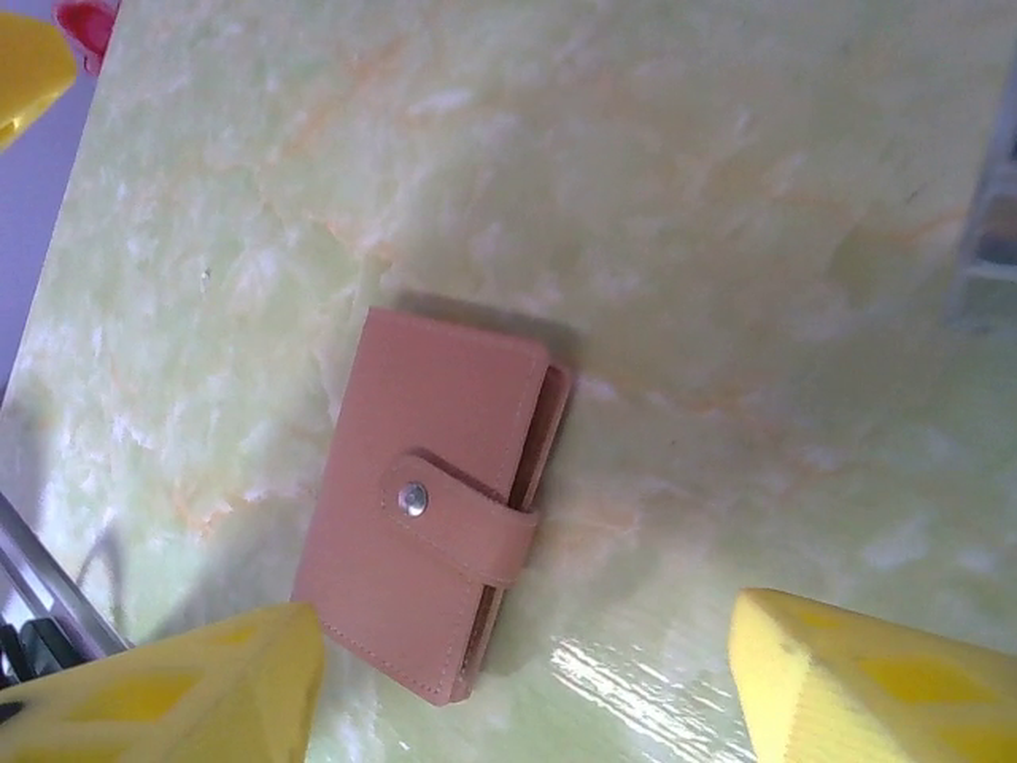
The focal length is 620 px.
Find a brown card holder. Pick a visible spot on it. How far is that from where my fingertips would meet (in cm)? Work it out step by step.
Where the fingertips would meet: at (524, 624), depth ≈ 9.3 cm
Brown card holder: at (425, 523), depth ≈ 17.9 cm
Forward = object depth − fingertip depth = 17.9 − 9.3 = 8.6 cm
Right of the fingertips ≈ -2.7 cm
Down from the fingertips ≈ 0.4 cm
Straight-line distance = √(forward² + right² + down²) = √(8.6² + (-2.7)² + 0.4²) = 9.0 cm
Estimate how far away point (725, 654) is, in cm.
15.1
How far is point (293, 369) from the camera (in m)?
0.251
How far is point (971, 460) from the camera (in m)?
0.130
